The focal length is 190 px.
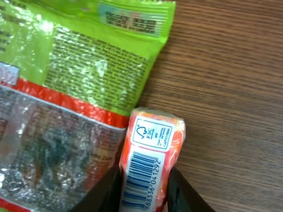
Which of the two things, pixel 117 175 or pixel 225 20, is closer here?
pixel 117 175

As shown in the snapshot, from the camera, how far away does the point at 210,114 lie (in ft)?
0.447

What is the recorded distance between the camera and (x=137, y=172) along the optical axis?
0.084 metres

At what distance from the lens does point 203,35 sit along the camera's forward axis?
0.135 meters

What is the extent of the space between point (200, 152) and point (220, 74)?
0.189 ft

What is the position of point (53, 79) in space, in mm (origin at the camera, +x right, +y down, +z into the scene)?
(-56, -17, 123)

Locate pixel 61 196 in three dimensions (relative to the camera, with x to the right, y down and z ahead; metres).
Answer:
(-0.053, 0.060, 0.127)

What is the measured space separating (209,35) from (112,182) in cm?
11.6

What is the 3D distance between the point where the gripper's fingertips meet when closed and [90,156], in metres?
0.045

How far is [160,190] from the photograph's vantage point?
0.278ft

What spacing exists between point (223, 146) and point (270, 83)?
5.6 centimetres

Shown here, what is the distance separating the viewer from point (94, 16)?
12.2cm

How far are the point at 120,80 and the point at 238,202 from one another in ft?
0.396

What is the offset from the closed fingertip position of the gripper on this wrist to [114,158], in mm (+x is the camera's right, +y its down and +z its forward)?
(-19, 1, 34)

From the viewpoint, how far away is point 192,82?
0.137 meters

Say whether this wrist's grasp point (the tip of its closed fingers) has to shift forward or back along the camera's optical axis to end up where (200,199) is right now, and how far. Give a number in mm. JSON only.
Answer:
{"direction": "back", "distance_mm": 32}

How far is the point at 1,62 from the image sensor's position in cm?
12.5

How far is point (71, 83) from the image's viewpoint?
0.401ft

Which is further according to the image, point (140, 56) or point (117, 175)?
point (140, 56)

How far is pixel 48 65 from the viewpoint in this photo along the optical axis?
0.122 metres

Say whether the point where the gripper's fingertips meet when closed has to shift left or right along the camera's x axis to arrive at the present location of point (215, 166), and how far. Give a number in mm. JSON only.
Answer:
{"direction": "right", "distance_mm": 53}

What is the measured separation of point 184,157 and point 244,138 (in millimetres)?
45

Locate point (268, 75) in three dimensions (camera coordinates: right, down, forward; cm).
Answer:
(9.0, -2.2, 13.3)

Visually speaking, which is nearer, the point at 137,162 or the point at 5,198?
the point at 137,162

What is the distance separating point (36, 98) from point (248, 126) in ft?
0.481
